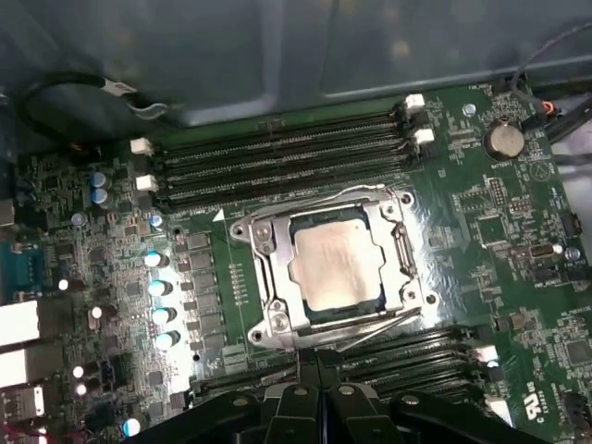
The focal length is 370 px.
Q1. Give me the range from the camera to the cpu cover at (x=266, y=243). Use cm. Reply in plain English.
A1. In camera coordinates, the cpu cover at (x=266, y=243) has a depth of 19.2 cm.

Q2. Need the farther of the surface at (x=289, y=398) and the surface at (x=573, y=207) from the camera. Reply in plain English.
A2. Between the surface at (x=289, y=398) and the surface at (x=573, y=207), the object deeper in the scene is the surface at (x=573, y=207).

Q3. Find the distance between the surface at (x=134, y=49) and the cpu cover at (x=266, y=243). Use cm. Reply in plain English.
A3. The vector from the surface at (x=134, y=49) to the cpu cover at (x=266, y=243) has a length of 10.5 cm.

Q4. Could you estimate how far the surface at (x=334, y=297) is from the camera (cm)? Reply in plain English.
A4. The surface at (x=334, y=297) has a depth from the camera of 18.6 cm.

